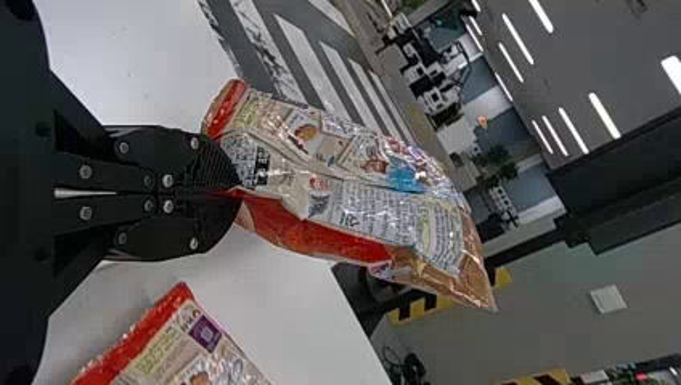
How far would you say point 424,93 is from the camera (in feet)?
28.972

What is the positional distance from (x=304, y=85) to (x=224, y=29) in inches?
34.41

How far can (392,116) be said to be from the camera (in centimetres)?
567.7

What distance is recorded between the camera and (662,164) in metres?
1.112

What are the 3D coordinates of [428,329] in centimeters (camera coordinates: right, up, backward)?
(51.6, -87.4, -218.7)

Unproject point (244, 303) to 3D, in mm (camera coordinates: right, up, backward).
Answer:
(-127, -143, -438)

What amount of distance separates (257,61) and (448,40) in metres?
10.315

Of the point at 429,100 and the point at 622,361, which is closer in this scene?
the point at 622,361

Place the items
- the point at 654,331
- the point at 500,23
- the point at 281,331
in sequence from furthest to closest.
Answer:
the point at 500,23 → the point at 654,331 → the point at 281,331

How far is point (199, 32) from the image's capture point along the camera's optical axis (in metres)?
0.582

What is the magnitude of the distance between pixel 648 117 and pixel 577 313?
3450 mm

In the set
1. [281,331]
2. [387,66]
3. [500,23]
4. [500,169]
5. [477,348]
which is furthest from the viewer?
[500,169]

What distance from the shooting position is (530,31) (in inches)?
248.54

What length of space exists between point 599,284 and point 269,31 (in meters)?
2.942

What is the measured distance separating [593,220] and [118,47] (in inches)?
51.84

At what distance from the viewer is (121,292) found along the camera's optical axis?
1.059 feet

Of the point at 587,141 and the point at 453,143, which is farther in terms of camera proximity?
the point at 453,143

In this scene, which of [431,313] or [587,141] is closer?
[431,313]

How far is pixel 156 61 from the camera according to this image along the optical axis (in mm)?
462

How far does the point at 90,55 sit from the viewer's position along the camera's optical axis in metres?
0.378

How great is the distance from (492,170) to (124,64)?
46.596 feet

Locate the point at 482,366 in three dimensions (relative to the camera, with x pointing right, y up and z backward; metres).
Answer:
(0.815, -1.050, -2.067)

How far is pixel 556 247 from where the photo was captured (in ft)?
6.201
